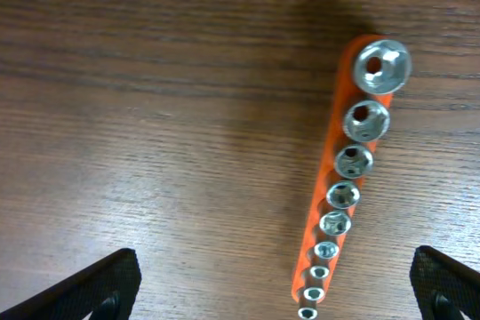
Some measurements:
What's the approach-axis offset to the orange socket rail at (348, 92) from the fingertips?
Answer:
The orange socket rail at (348, 92): 20 millimeters.
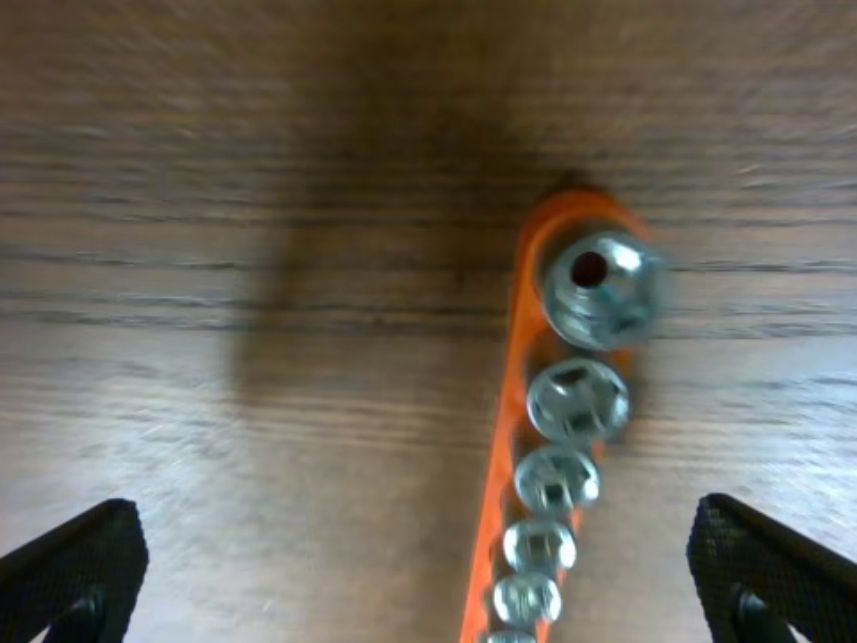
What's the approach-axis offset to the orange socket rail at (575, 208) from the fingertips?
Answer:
The orange socket rail at (575, 208): 14 millimeters.
